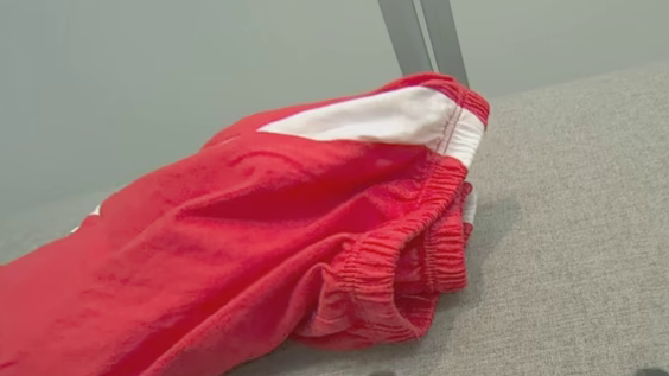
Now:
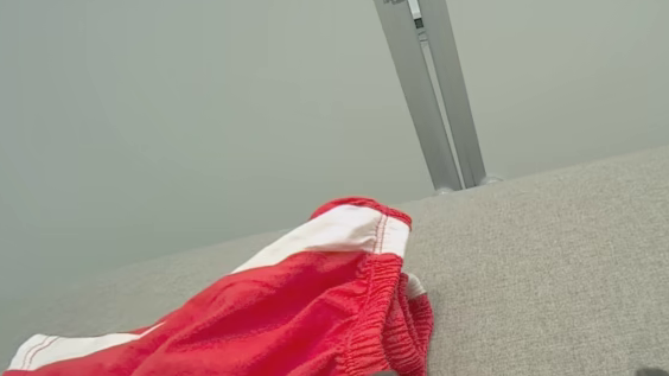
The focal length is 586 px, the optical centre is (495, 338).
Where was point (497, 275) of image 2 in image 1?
[483, 202]
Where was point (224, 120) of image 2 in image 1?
[179, 35]
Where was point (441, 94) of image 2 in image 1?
[422, 5]
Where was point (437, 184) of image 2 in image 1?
hidden
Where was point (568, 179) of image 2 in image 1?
[565, 94]
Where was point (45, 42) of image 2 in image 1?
out of view
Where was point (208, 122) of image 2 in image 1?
[161, 38]
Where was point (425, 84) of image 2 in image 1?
out of view
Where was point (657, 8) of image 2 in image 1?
out of view
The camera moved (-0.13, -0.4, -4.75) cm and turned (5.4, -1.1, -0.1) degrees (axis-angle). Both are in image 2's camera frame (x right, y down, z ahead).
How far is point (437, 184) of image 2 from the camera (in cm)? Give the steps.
Match in image 1: hidden, so can't triangulate
Depth by eye ~ 80.5 cm
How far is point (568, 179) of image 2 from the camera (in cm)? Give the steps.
Match in image 1: (565, 94)
Lens distortion: small
With the camera's turn undone = (565, 94) rotated by (-5.4, 1.1, 0.1) degrees = (574, 156)
Disparity in y = 156 - 179 = -23 px
Pixels from centre = 156 - 338 = -182 px
Depth = (focal length * move down - pixels from centre * move ahead) / disparity = (586 * (-0.4) - (-182) * (-4.75)) / (-23) = (-234.4 - 864.5) / (-23) = -1098.9 / (-23) = 47.8 cm
